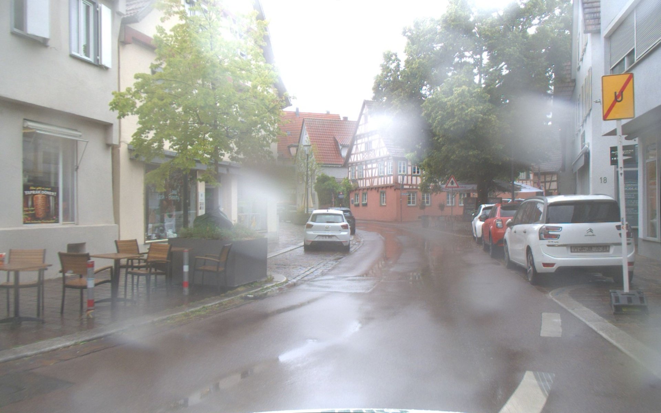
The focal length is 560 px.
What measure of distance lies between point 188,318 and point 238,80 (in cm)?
475

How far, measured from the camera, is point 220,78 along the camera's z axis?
1143 centimetres

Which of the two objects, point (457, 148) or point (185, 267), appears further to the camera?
point (457, 148)

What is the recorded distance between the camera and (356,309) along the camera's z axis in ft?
27.9

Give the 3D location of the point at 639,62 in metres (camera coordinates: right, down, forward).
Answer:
(6.88, -3.04, 12.57)

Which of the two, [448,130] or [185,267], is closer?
[185,267]

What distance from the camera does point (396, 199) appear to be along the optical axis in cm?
4887

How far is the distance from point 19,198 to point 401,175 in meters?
40.0

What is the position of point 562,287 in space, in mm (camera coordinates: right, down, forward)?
(3998, 1416, 9827)

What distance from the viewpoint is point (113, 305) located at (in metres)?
7.87

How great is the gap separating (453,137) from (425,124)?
430 centimetres

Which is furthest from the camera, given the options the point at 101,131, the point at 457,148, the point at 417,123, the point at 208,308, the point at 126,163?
the point at 417,123

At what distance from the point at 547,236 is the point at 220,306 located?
5927mm

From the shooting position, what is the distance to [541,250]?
32.6 feet

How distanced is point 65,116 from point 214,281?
4.98 metres

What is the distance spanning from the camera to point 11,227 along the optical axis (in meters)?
10.6

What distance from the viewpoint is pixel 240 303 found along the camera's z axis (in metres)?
9.37

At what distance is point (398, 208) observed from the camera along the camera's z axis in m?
48.8

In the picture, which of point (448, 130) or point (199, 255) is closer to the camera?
point (199, 255)

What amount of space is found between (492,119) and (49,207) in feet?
58.7

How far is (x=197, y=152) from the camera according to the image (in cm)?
1040

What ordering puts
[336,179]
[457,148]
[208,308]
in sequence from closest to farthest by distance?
[208,308] < [457,148] < [336,179]

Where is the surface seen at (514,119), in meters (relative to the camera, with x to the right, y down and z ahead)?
(8.22, -3.68, 25.60)
